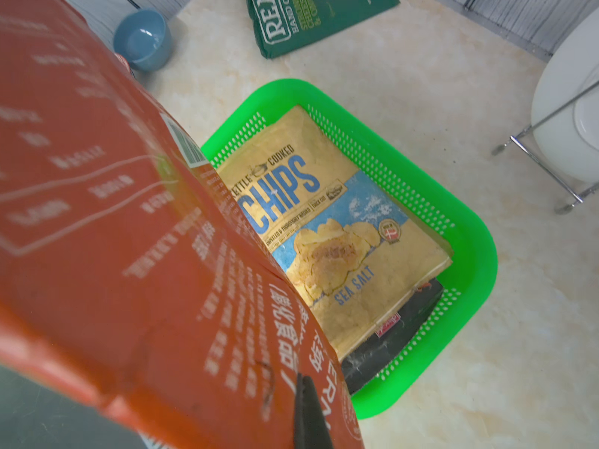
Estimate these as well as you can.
**Give the depth of the black bag at column 398, row 338 relative to the camera. Measure in cm.**
28.5

**What's the depth to point column 522, row 326 in cm?**
33.5

**the depth at point column 385, row 331 in cm?**
28.5

**Tell me the distance between the camera and point column 301, row 98. Measure in cm.**
37.1

**Please tell me the depth of point column 462, row 103 as seen from the camera. Measure in cm.**
41.5

**What's the distance from my viewpoint to point column 79, row 98 in cm?**
6.1

**how far is point column 301, row 98 from the black bag at column 398, row 338 in real life
Measure in cm.**
32.3

